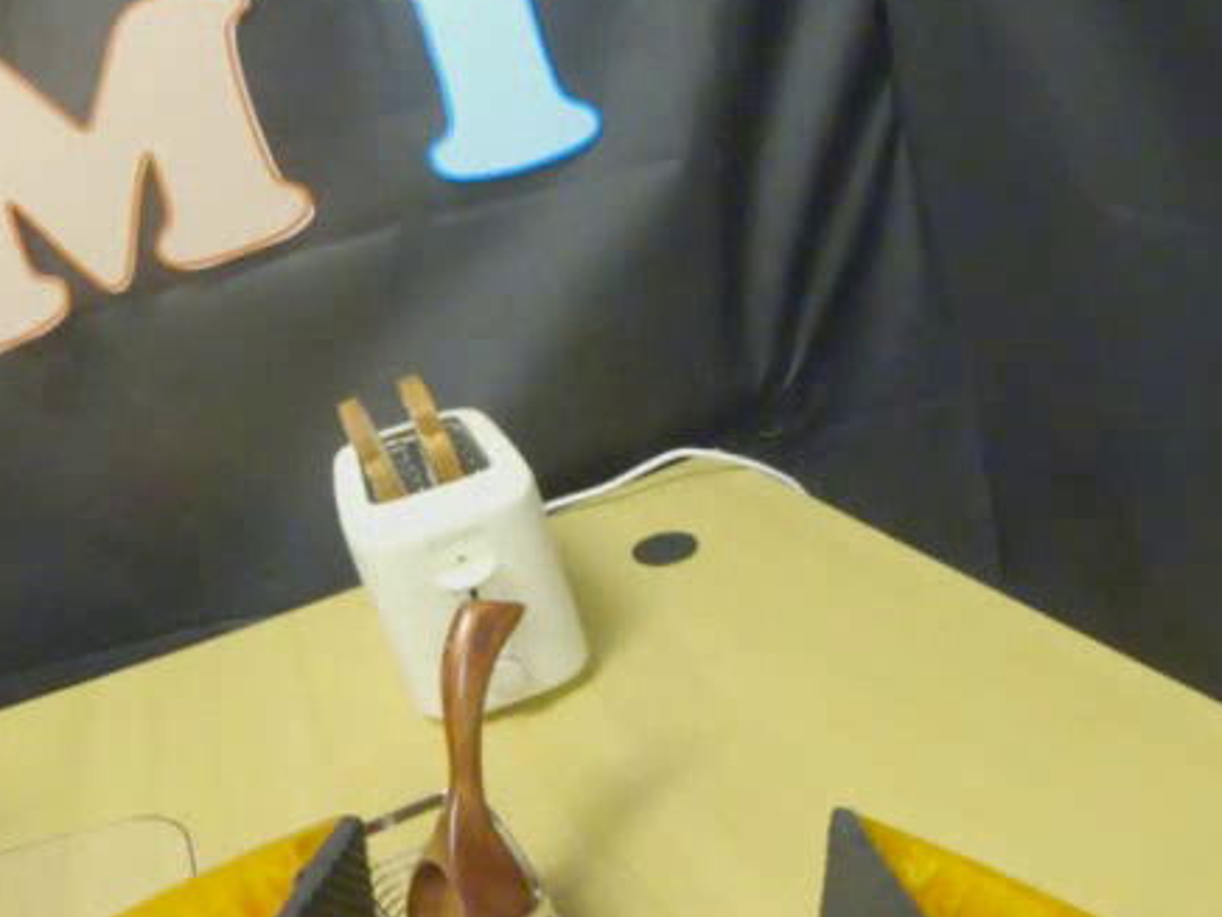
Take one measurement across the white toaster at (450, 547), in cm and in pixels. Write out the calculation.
Real size ≈ 12.0 cm
Endpoints: (362, 580), (544, 514)
Size in the image = √((544 - 362)² + (580 - 514)²) = 194 px
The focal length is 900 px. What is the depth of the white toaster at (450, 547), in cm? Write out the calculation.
Distance from the camera = focal length · real size / size in the image = 900 · 12.0 / 194 = 55.7 cm
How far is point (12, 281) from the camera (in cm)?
69.0
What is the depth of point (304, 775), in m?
0.56
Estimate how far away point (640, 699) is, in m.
0.57
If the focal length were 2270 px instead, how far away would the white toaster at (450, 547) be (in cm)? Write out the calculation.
Distance from the camera = focal length · real size / size in the image = 2270 · 12.0 / 194 = 140.4 cm
